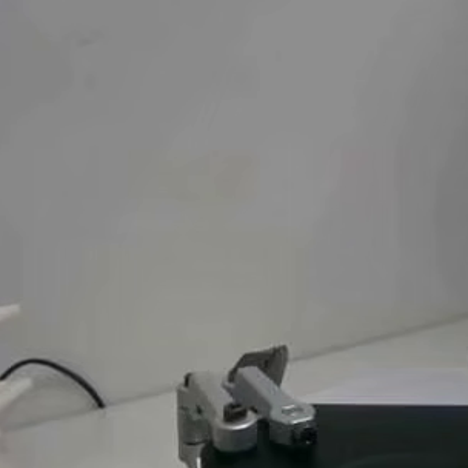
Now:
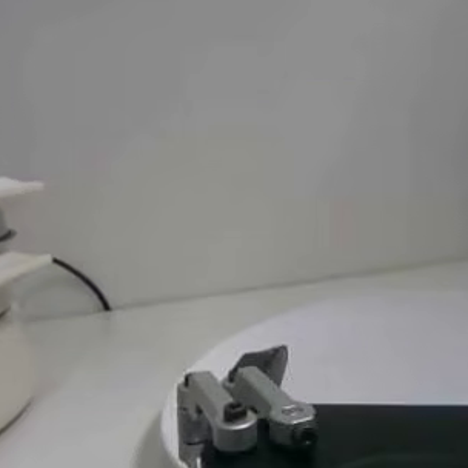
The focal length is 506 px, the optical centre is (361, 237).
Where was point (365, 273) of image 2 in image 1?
[364, 343]
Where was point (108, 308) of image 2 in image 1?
[101, 405]
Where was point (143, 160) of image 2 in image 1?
[129, 251]
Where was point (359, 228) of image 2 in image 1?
[353, 298]
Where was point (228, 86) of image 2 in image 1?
[209, 170]
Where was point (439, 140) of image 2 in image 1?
[427, 202]
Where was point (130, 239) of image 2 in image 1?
[119, 332]
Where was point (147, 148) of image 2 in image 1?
[131, 238]
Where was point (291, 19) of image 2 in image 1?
[267, 98]
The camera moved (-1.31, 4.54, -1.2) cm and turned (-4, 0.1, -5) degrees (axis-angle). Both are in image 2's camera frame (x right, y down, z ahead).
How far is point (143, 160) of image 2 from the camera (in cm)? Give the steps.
Same point in image 1: (129, 251)
Lens distortion: small
Without the rotation = (129, 251) rotated by (4, -0.1, 5) degrees = (129, 195)
Disparity in y = 195 - 160 = 35 px
Pixels from centre = 195 - 237 = -42 px
Depth = (focal length · move down - pixels from centre · move ahead) / disparity = (506 · 4.54 - (-42) · (-1.2)) / 35 = (2297.24 - 50.4) / 35 = 2246.84 / 35 = 64.2 cm
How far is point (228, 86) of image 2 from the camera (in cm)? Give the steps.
Same point in image 1: (209, 170)
Lens distortion: small
Without the rotation = (209, 170) rotated by (4, -0.1, 5) degrees = (214, 120)
Disparity in y = 120 - 86 = 34 px
Pixels from centre = 120 - 237 = -117 px
Depth = (focal length · move down - pixels from centre · move ahead) / disparity = (506 · 4.54 - (-117) · (-1.2)) / 34 = (2297.24 - 140.4) / 34 = 2156.84 / 34 = 63.4 cm
